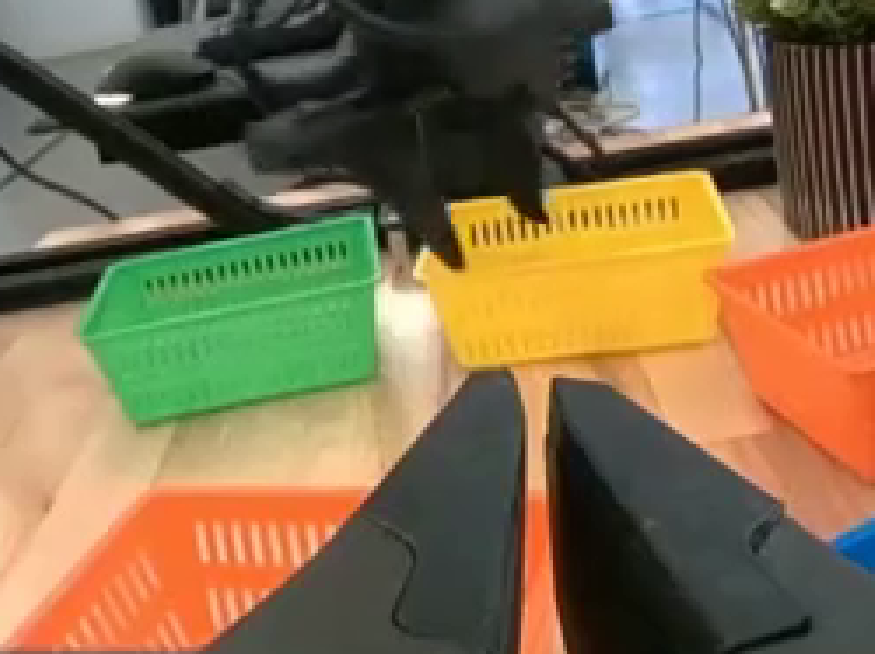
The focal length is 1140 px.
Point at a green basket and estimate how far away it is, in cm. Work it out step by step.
Pixel: (229, 320)
Opposite edges: (92, 352), (373, 294)
Size in pixels = √((373 - 92)² + (352 - 294)²) = 287 px
Physical size ≈ 13.7 cm
Distance = focal length · physical size / size in pixels = 1140 · 13.7 / 287 = 54.4 cm
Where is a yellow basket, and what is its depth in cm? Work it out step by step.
Pixel: (579, 285)
Opposite edges: (433, 290), (725, 253)
Size in pixels = √((725 - 433)² + (290 - 253)²) = 294 px
Physical size ≈ 13.8 cm
Distance = focal length · physical size / size in pixels = 1140 · 13.8 / 294 = 53.5 cm
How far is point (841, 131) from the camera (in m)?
0.593
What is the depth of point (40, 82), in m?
0.732
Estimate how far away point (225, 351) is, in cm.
55.3
